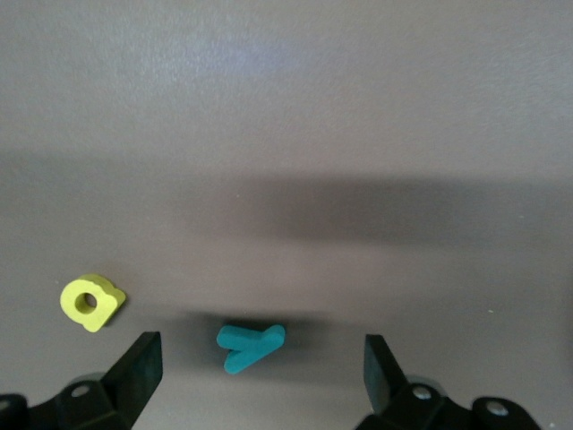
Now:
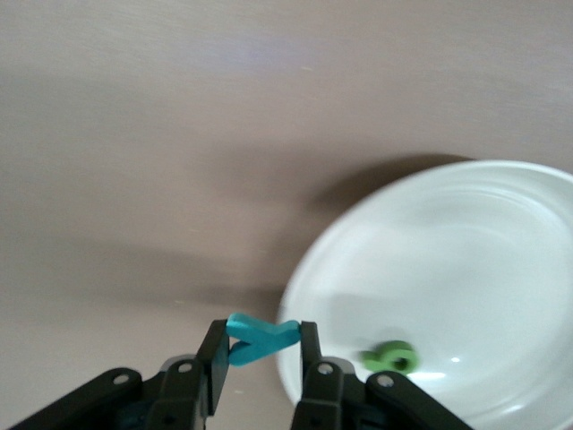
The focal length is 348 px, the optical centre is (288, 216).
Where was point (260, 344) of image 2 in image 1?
moved
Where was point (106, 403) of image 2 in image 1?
on the gripper
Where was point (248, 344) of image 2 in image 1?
moved
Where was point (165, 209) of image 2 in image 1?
[489, 194]
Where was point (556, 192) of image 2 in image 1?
out of view
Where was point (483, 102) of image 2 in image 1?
out of view
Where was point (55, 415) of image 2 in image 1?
on the gripper
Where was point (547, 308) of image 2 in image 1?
out of view
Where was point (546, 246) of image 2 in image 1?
out of view
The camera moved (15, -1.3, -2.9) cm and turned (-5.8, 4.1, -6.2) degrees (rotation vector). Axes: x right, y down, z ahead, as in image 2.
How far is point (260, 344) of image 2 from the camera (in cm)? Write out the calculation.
Match in image 1: it moved, so can't triangulate
Depth by eye ~ 14.7 cm
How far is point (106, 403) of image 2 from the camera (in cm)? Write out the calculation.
Match in image 1: it moves with the camera, so can't triangulate
Depth by eye ~ 9.9 cm
